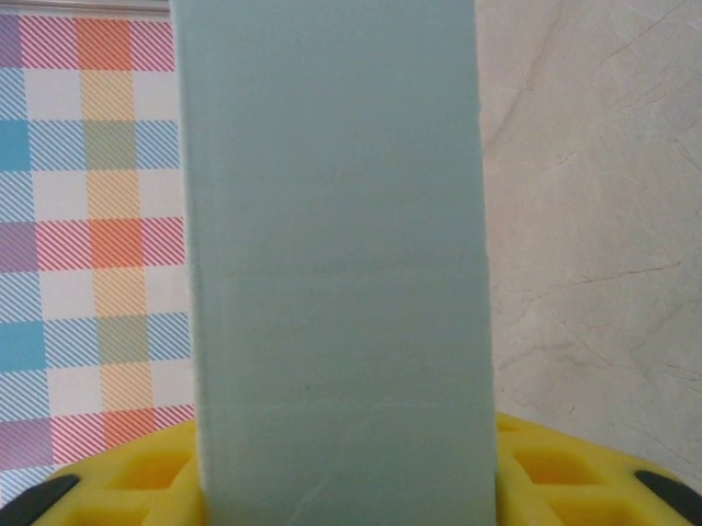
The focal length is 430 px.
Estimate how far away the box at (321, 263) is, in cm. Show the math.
Physical span ≈ 4.1 cm
Edges: (190, 270), (486, 255)
Apparent span = √((486 - 190)² + (270 - 255)²) = 296 px
Distance from the camera = focal length · physical span / apparent span = 430 · 4.1 / 296 = 6.0 cm
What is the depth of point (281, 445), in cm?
6.0
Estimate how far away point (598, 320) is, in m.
0.26
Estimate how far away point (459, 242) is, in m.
0.06
